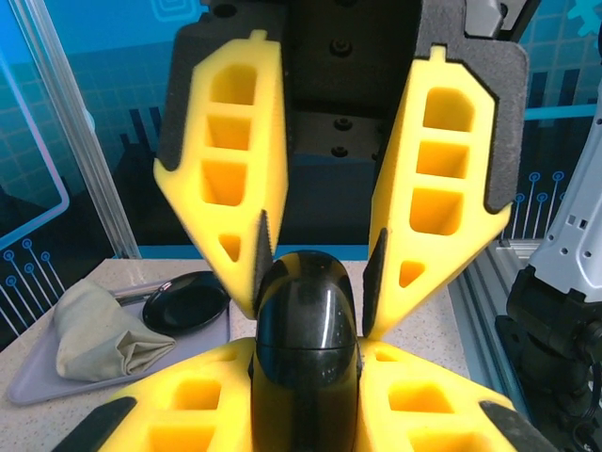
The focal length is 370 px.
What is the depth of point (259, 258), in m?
0.079
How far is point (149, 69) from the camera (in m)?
0.656
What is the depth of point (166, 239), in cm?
84.3
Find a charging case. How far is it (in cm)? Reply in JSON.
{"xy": [306, 348], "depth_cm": 6.2}
